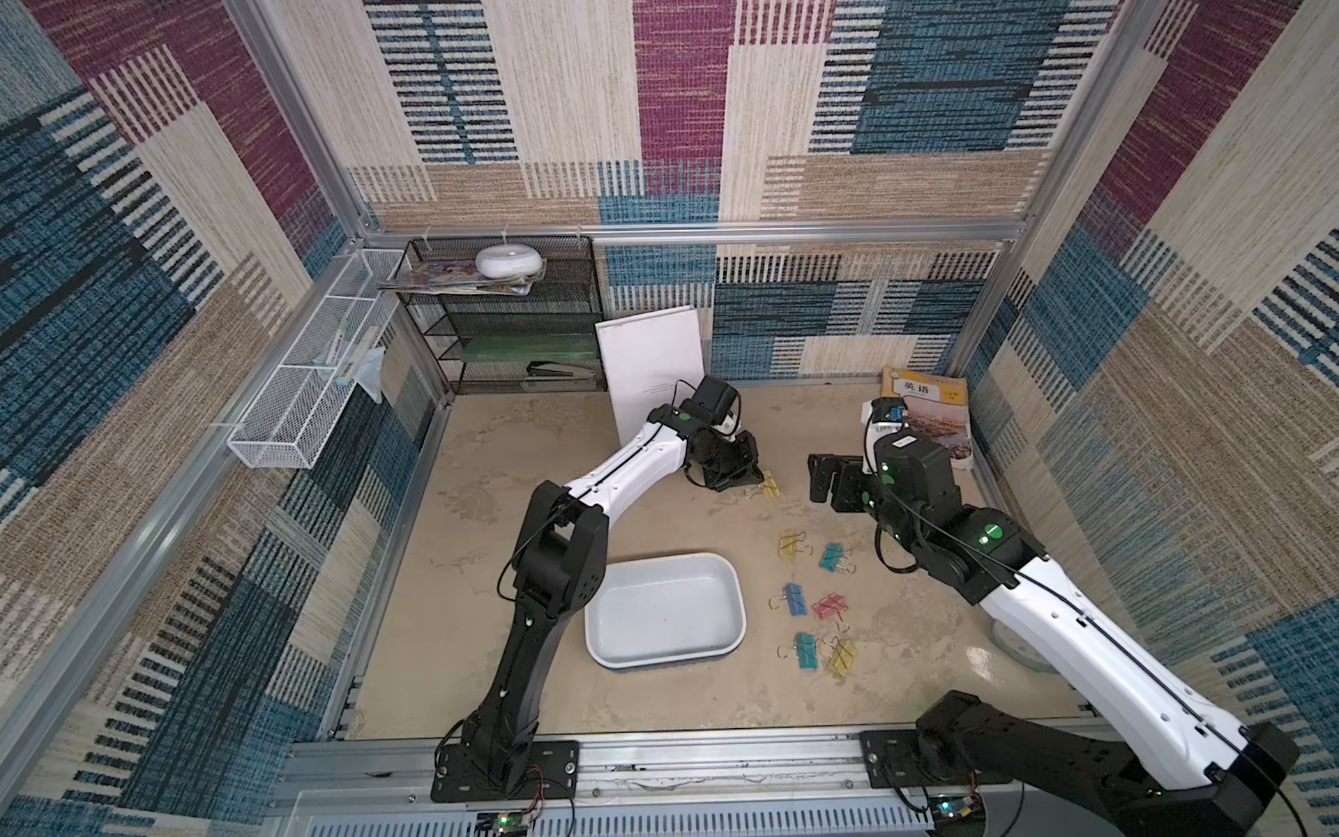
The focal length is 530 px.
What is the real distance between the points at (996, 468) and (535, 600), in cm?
97.4
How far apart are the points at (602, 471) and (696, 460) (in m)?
0.23
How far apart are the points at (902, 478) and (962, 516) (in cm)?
8.1
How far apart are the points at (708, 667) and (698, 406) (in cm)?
41.6
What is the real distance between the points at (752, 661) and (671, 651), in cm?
13.2
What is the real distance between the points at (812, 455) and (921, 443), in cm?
19.1
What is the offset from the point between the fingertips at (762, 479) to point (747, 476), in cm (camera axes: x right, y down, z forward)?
-3.7, -1.1, -7.3
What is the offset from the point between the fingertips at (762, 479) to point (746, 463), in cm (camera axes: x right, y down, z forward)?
-4.0, -3.3, -9.0
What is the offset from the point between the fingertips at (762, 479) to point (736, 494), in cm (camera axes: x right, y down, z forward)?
-3.2, 3.9, 11.8
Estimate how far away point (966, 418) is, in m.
1.14
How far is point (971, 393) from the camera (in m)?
1.18
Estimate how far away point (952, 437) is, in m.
1.11
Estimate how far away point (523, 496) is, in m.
1.04
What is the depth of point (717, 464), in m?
0.83
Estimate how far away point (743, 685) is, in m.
0.82
